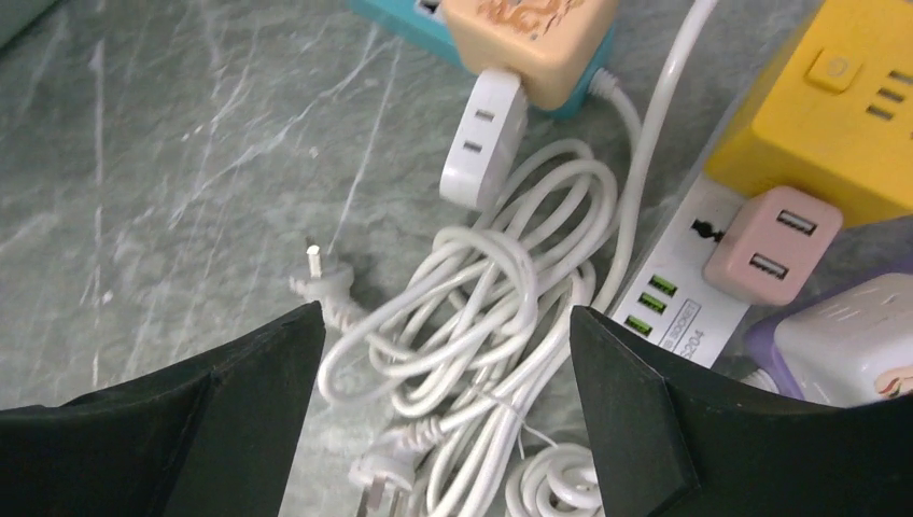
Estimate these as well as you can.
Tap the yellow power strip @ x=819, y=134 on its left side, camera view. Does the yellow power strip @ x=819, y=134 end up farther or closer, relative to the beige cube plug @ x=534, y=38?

Farther

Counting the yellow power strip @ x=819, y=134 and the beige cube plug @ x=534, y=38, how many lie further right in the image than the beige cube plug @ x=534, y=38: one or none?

One

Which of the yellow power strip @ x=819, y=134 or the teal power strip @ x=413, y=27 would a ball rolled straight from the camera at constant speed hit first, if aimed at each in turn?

The yellow power strip

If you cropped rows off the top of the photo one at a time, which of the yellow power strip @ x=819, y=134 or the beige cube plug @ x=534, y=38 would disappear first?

The beige cube plug

